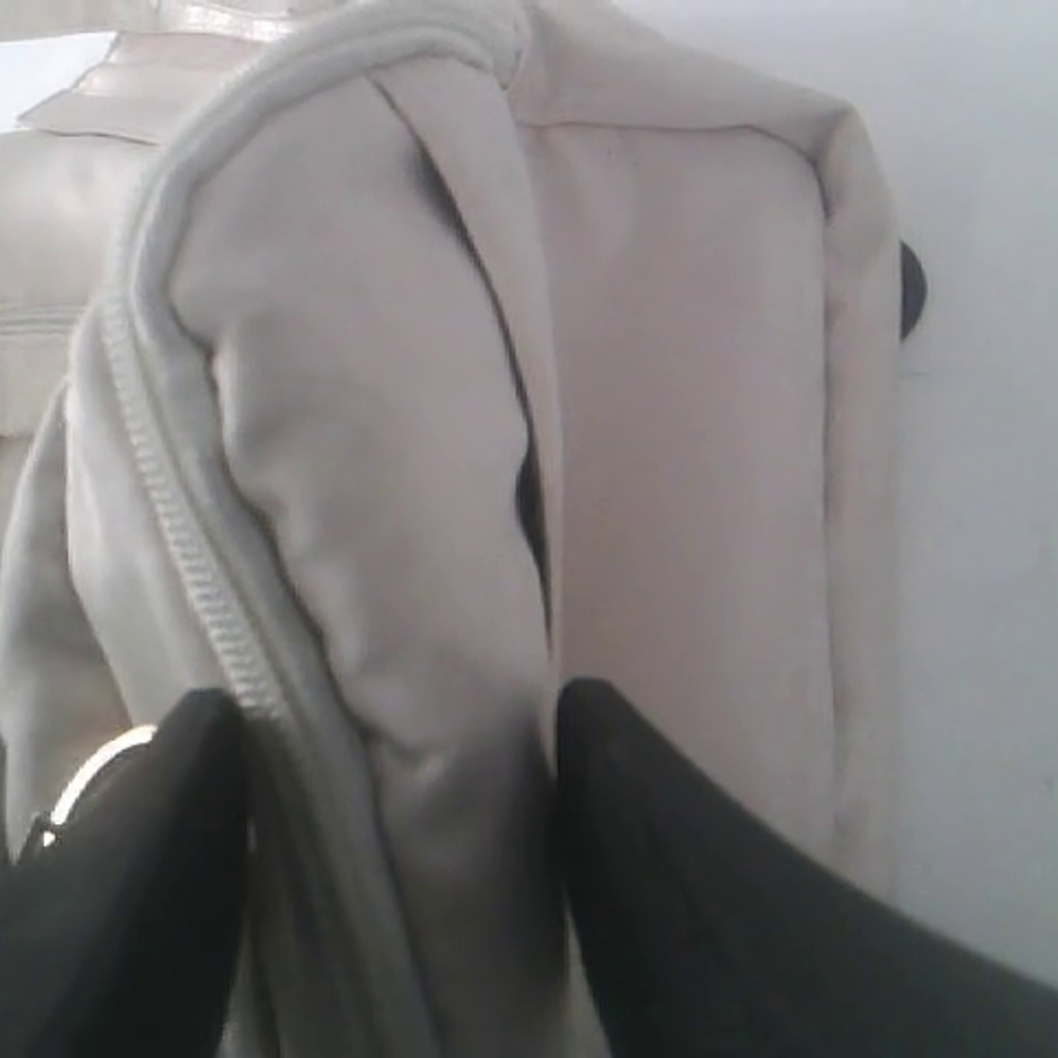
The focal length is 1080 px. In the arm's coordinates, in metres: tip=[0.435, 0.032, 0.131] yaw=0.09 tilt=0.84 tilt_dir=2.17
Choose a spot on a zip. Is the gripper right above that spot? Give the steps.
Zip: at (192, 508)
Going straight down, the gripper lands at: (389, 788)
Offset right in the image ≈ -0.016 m
Offset up in the image ≈ 0.029 m
Image right, in the arm's axes = (cos(yaw), sin(yaw)) = (cos(0.09), sin(0.09)) = (0.996, 0.090)
Image up, in the arm's axes = (-sin(yaw), cos(yaw)) = (-0.090, 0.996)
Move = offset right × image right + offset up × image up = -0.016 × (0.996, 0.090) + 0.029 × (-0.090, 0.996) = (-0.019, 0.027) m
New position = tip + move = (0.435, 0.032) + (-0.019, 0.027) = (0.416, 0.059) m
Length of the move = √((-0.019)² + 0.027²) = 0.033 m
Lined up (within 0.02 m)? 0.033 ≥ 0.02, so no
